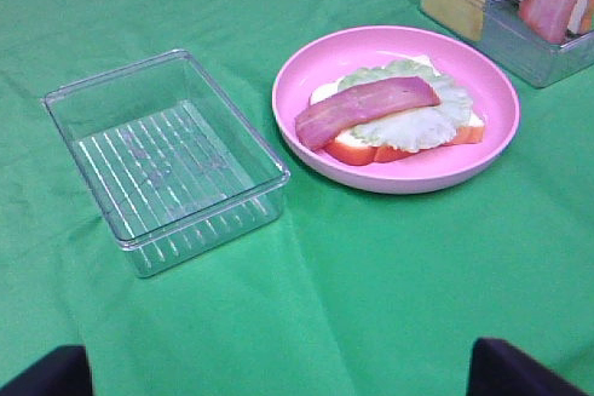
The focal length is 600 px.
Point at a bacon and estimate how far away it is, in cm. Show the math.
Pixel: (364, 102)
Edge pixels: (296, 132), (427, 83)
Size in the image = √((427 − 296)² + (132 − 83)²) = 140 px
True size ≈ 12.1 cm
Distance = focal length × true size ÷ size in the image = 600 × 12.1 ÷ 140 = 51.9 cm
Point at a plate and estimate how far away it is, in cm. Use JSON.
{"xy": [336, 53], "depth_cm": 58.3}
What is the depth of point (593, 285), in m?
0.429
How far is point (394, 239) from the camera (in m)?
0.458
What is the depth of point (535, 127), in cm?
53.8
